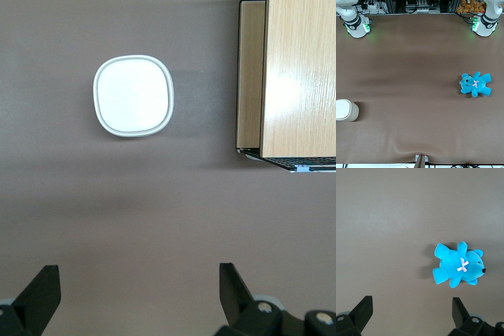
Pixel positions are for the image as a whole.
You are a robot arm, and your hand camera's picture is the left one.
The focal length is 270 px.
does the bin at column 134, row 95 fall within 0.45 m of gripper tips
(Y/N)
Y.
